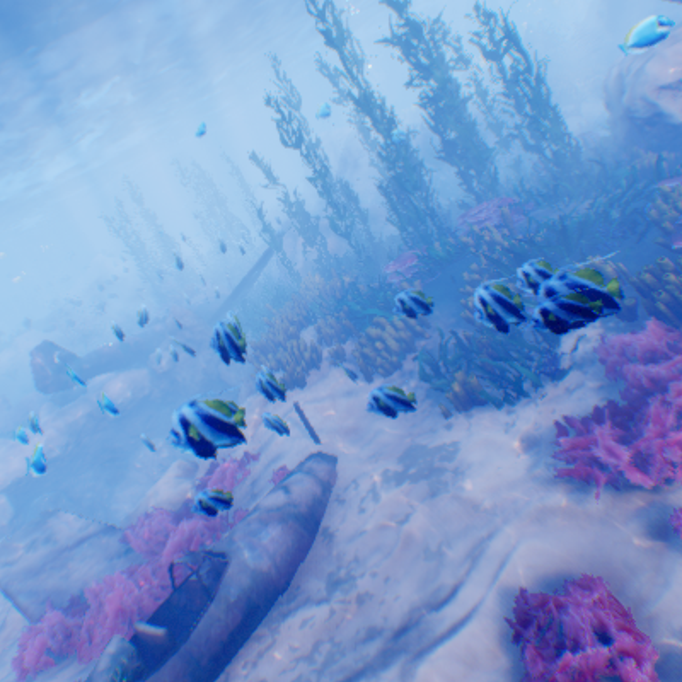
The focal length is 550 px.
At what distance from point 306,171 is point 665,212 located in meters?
38.4

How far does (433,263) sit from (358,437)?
4.37m

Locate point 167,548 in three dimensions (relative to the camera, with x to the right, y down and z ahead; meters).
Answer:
(-2.82, 3.24, 9.11)

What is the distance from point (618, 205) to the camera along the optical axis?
457 inches

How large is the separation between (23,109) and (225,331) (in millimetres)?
23161

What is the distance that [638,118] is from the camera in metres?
12.7

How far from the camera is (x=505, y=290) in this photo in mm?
5583

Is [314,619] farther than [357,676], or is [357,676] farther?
[314,619]

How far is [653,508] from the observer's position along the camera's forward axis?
6477mm

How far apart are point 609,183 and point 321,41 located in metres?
41.2

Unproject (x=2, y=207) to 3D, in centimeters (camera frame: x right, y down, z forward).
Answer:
(-2780, -1097, 4121)

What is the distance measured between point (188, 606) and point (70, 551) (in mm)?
4462

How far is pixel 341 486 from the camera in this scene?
9465 mm

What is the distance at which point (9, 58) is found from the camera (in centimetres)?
1685

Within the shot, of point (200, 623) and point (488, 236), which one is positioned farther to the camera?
point (488, 236)

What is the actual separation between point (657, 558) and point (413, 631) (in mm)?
2602

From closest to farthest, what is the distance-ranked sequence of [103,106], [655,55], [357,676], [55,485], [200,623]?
1. [357,676]
2. [200,623]
3. [655,55]
4. [55,485]
5. [103,106]

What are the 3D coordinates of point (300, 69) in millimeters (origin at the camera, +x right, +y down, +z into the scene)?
(-4357, -29363, 54867)

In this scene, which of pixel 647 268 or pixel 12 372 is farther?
pixel 12 372

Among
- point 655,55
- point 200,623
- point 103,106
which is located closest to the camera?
point 200,623

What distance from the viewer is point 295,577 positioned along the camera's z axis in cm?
821

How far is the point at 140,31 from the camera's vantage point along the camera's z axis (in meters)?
20.8

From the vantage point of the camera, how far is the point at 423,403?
10895 millimetres
